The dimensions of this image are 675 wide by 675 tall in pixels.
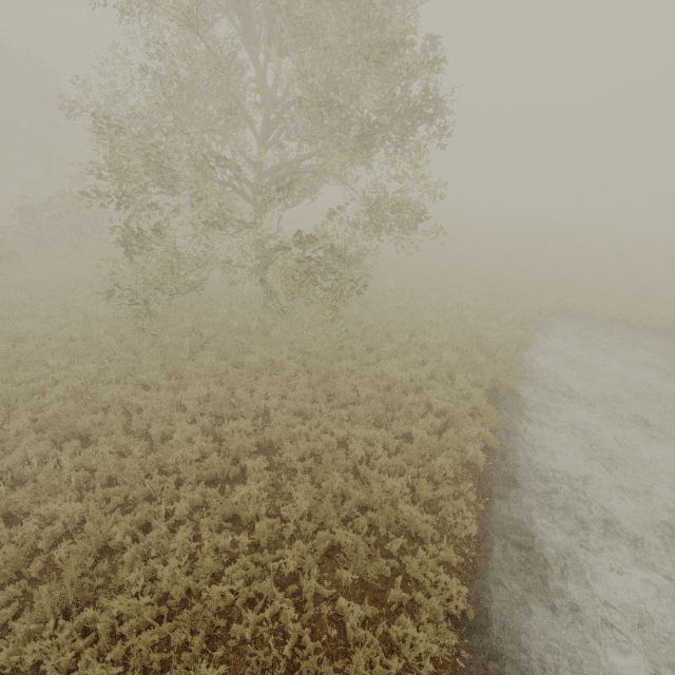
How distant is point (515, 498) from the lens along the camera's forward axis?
24.7 feet

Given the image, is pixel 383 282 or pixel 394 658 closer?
pixel 394 658

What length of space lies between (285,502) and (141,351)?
7502 mm

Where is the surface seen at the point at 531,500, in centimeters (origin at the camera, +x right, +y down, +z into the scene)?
(433, 365, 756)

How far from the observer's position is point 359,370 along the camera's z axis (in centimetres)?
1090

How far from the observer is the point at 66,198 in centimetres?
1853

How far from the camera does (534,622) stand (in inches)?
218

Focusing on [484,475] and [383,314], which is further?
[383,314]

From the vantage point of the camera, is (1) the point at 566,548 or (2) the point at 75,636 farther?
(1) the point at 566,548

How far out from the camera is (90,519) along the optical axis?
6.30 m

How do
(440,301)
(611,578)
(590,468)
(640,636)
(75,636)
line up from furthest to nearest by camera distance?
(440,301)
(590,468)
(611,578)
(640,636)
(75,636)

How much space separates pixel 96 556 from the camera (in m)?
5.86

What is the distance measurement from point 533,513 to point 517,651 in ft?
9.10

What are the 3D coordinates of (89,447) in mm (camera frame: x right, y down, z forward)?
(-5781, 2565, 7855)

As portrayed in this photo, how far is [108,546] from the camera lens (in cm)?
601

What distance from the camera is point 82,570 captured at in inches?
204

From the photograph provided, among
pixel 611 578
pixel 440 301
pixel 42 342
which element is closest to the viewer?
pixel 611 578

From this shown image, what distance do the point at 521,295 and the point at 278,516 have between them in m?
17.2

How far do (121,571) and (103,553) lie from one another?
54cm

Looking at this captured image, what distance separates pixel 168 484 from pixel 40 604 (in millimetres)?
2256

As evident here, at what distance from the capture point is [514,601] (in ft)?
18.9

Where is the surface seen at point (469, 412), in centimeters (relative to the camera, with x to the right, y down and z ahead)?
(382, 218, 973)
